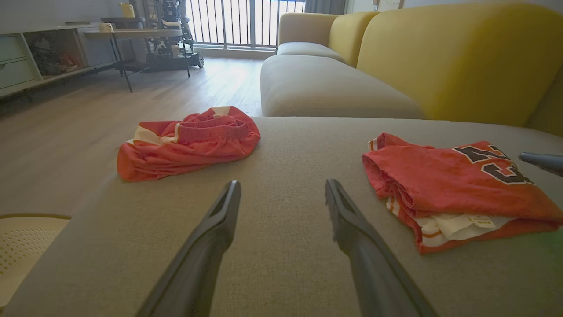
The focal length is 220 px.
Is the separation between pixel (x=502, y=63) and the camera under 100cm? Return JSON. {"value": true}
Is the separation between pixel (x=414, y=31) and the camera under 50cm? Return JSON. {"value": false}
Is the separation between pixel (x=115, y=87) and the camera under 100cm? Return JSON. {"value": false}
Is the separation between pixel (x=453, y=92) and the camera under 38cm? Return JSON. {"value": false}
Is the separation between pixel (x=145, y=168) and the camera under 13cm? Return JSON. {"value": false}
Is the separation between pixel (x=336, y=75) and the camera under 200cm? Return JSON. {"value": true}
